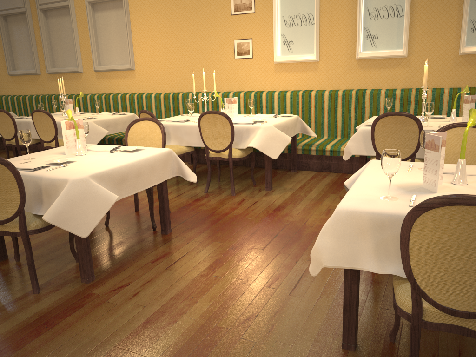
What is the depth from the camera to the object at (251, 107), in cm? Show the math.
Edge pixels: (251, 98), (251, 115)
Actual size across the line of sight ≈ 22.8 cm
Size in the image = 115 - 98 = 17 px
Focal length ≈ 410 px
Distance from the camera = focal length · actual size / size in the image = 410 · 22.8 / 17 = 549.9 cm
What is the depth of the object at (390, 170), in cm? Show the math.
Edge pixels: (391, 149), (390, 200)
Actual size across the line of sight ≈ 23.7 cm
Size in the image = √((391 - 390)² + (200 - 149)²) = 51 px
Distance from the camera = focal length · actual size / size in the image = 410 · 23.7 / 51 = 190.5 cm
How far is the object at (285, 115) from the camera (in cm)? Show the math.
Edge pixels: (278, 115), (293, 115)
Actual size across the line of sight ≈ 19.8 cm
Size in the image = 293 - 278 = 15 px
Distance from the camera = focal length · actual size / size in the image = 410 · 19.8 / 15 = 541.2 cm
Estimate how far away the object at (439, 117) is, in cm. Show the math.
Edge pixels: (430, 116), (445, 117)
Actual size across the line of sight ≈ 17.2 cm
Size in the image = √((445 - 430)² + (117 - 116)²) = 15 px
Distance from the camera = focal length · actual size / size in the image = 410 · 17.2 / 15 = 470.1 cm
